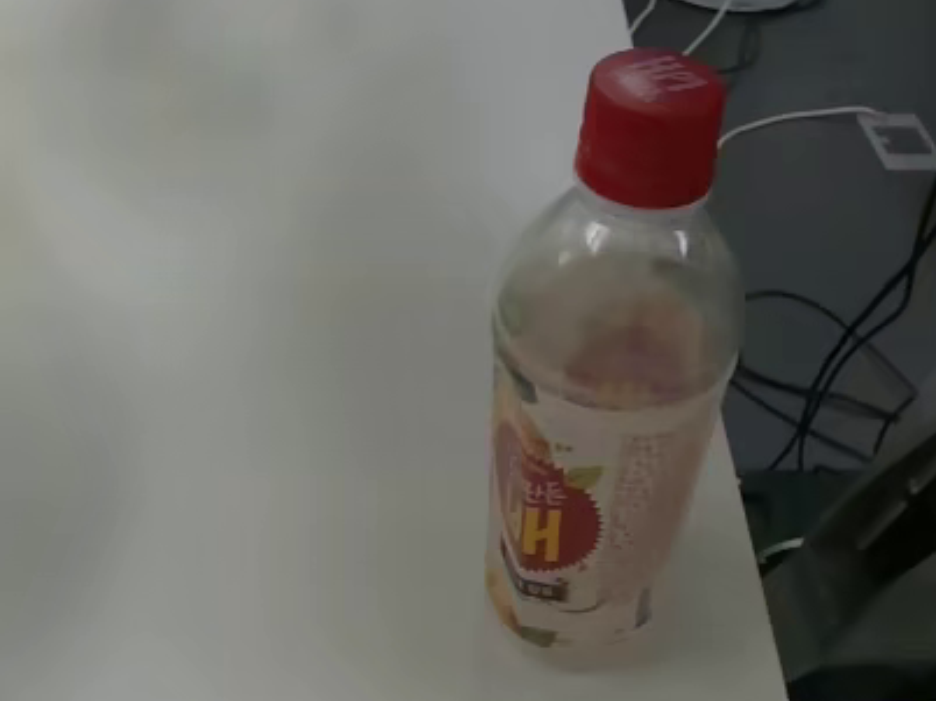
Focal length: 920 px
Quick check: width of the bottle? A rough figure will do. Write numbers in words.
six centimetres
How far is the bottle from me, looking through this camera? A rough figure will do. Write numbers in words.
twenty-three centimetres
